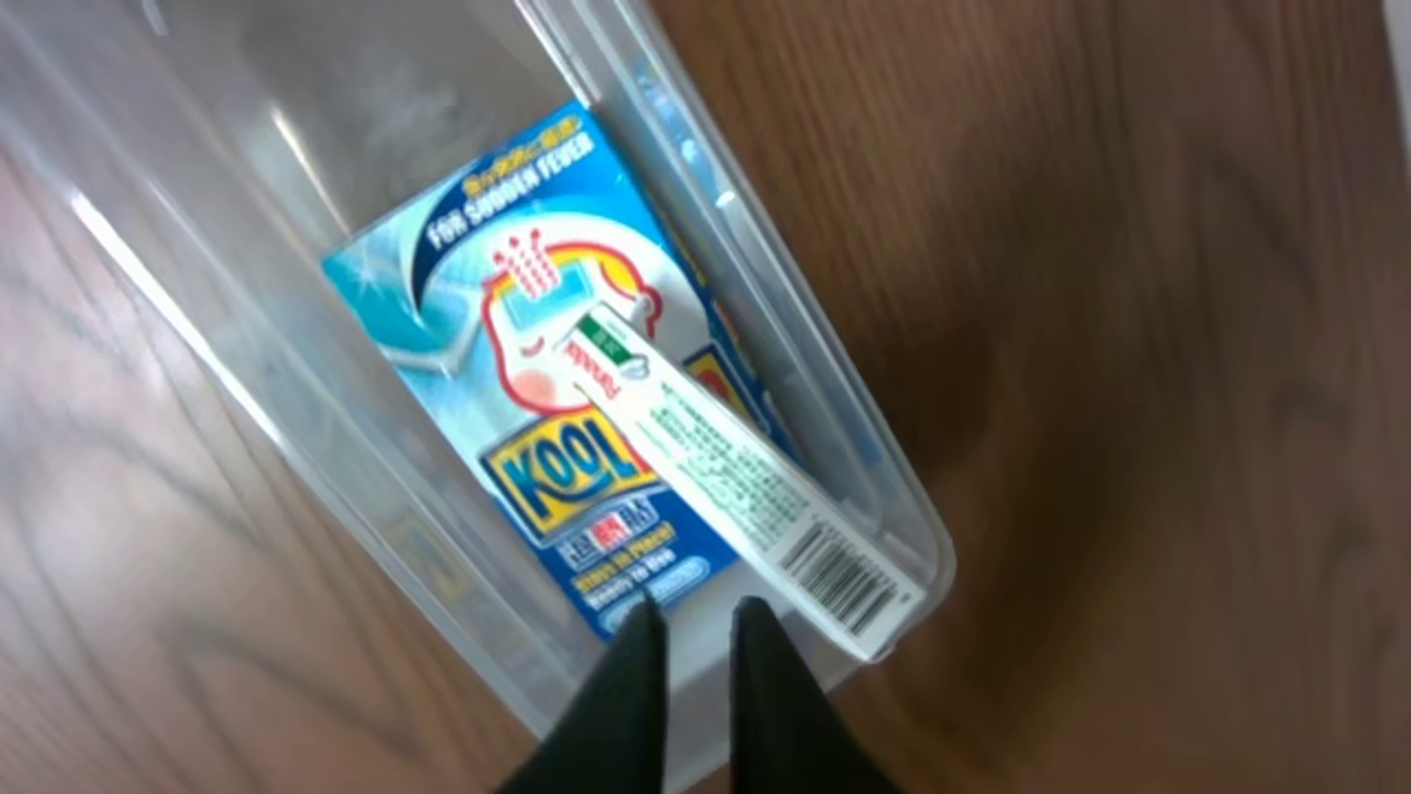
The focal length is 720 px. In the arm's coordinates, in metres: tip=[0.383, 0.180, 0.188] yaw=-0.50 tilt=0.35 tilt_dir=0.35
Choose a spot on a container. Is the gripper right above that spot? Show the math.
Container: pixel (232, 124)
Going straight down, the gripper lands at: (592, 415)
Error right in the image ≈ -0.118 m
Error up in the image ≈ 0.100 m
Image right, in the arm's axes = (cos(yaw), sin(yaw)) = (cos(-0.50), sin(-0.50)) = (0.878, -0.479)
Image up, in the arm's axes = (-sin(yaw), cos(yaw)) = (0.479, 0.878)
Move = error right × image right + error up × image up = -0.118 × (0.878, -0.479) + 0.100 × (0.479, 0.878) = (-0.056, 0.144) m
Target = tip + move = (0.383, 0.180) + (-0.056, 0.144) = (0.327, 0.324) m
Distance to move = √((-0.056)² + 0.144²) = 0.155 m
Lined up (within 0.02 m)? 0.155 ≥ 0.02, so no
